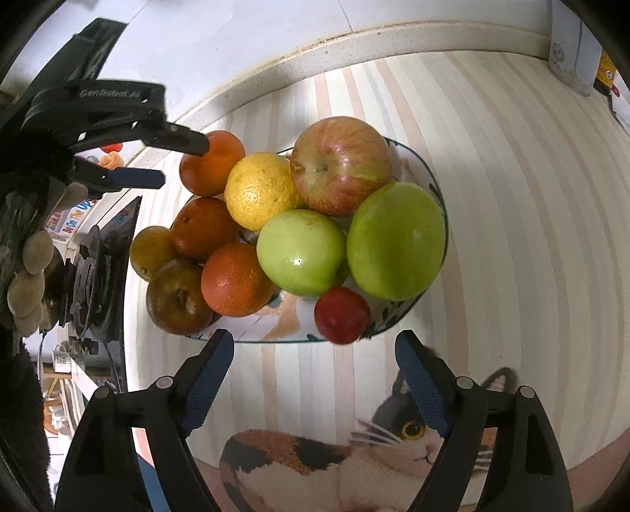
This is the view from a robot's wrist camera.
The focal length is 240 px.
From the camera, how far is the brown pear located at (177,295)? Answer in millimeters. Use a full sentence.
The estimated depth of the brown pear located at (177,295) from the camera is 166 mm.
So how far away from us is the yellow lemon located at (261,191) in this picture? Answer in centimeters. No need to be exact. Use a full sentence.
Looking through the camera, the yellow lemon located at (261,191) is about 15 cm away.
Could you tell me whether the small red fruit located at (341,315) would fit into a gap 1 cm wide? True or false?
False.
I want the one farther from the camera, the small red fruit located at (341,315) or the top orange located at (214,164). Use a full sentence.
Between the small red fruit located at (341,315) and the top orange located at (214,164), the more distant from the lens is the top orange.
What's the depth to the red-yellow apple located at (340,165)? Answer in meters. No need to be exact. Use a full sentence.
In camera coordinates, the red-yellow apple located at (340,165) has a depth of 0.12 m.
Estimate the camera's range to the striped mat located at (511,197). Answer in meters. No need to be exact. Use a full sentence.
The camera is separated from the striped mat located at (511,197) by 0.14 m.
